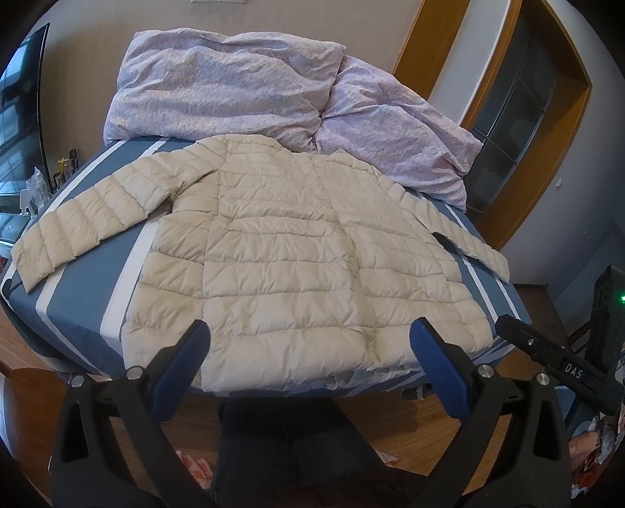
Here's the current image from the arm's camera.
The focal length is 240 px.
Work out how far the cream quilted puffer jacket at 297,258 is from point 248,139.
15.0 inches

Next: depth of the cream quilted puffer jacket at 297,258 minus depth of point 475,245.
-10.7 inches

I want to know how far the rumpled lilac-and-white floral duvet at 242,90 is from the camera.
19.8 inches

